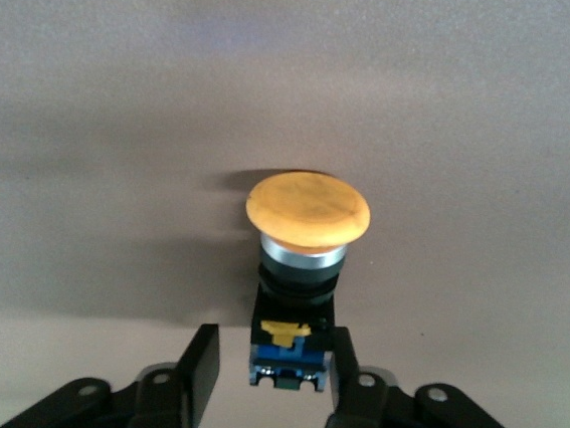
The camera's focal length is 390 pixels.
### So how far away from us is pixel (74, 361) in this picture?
It's roughly 18.4 cm from the lens.

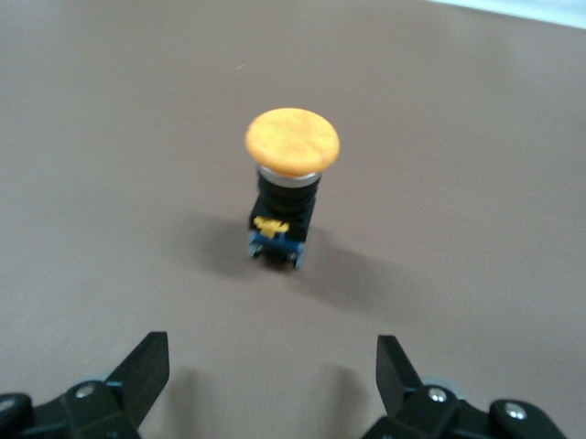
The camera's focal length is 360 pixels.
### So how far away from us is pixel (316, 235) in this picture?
It's roughly 20.9 cm from the lens.

